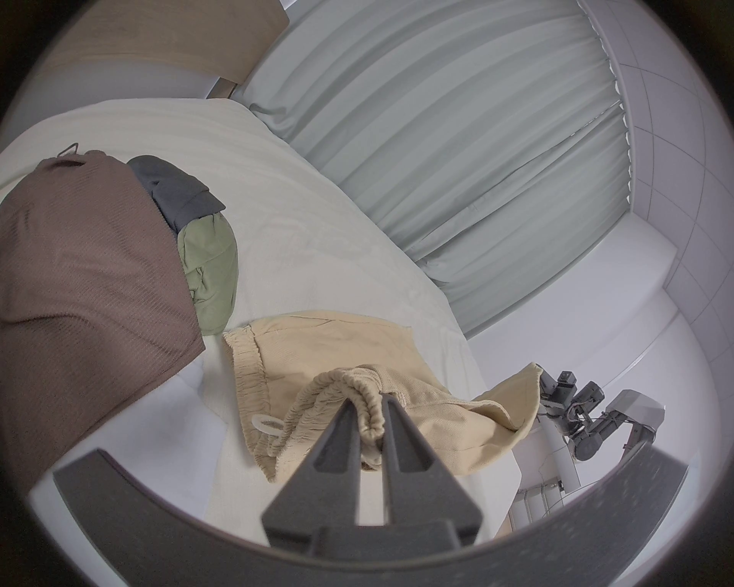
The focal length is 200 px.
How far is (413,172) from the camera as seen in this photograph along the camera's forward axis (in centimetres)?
100.1

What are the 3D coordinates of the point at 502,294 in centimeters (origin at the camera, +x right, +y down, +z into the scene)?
(133.6, 0.7, 172.3)

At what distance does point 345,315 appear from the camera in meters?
0.356

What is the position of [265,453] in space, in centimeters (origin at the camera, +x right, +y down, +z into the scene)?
(-8.0, 12.6, 11.9)

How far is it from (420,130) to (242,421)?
1.252 meters

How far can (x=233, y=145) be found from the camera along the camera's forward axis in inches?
15.07

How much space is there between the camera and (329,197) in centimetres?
75.8

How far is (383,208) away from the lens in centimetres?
114.1

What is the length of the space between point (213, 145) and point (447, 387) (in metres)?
0.885

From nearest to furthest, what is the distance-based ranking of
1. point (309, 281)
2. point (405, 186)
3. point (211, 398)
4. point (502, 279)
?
point (211, 398)
point (309, 281)
point (405, 186)
point (502, 279)

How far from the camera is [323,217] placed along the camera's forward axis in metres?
0.572

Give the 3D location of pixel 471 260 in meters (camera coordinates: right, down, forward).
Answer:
(0.807, -0.264, 1.418)

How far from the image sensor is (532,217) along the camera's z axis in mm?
1165

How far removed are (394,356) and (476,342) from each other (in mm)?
2069

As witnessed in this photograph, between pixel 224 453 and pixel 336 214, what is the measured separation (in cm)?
71.7

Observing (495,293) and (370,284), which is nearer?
(370,284)

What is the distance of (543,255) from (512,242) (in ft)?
1.592

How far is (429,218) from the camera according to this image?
122.7cm

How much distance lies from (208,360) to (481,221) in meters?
1.535

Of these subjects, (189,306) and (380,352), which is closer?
(189,306)

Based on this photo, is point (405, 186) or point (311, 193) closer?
point (311, 193)

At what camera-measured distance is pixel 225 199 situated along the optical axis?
0.278m

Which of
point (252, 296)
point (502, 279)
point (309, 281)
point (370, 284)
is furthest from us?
point (502, 279)
